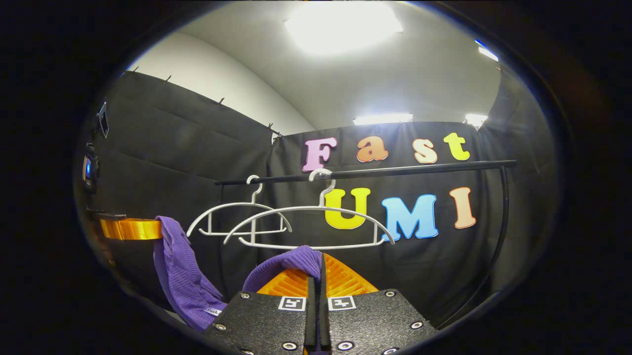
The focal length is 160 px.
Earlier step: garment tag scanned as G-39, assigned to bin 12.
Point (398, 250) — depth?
Looks like 740 mm.
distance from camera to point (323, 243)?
929 mm, roughly.
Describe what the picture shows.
A fisheye view shows a gripper holding purple fabric near two pale hangers on a black rail, with colorful letters reading "Fast UMI" on a dark curtain behind.
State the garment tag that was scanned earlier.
G-39
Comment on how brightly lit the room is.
The room is well lit by bright ceiling lights.
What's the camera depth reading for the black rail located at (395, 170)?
Estimated at 270 mm.
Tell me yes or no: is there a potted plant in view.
No, there isn't.
